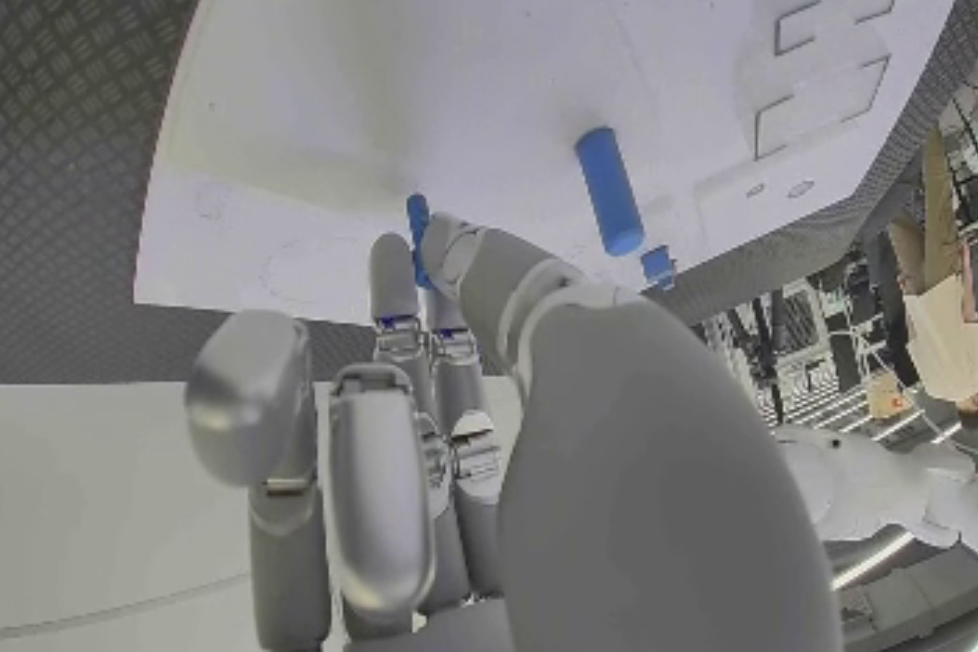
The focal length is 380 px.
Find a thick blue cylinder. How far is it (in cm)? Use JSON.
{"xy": [597, 151], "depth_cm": 13.5}
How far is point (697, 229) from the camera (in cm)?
26.8
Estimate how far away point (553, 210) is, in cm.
20.1
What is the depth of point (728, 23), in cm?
10.7
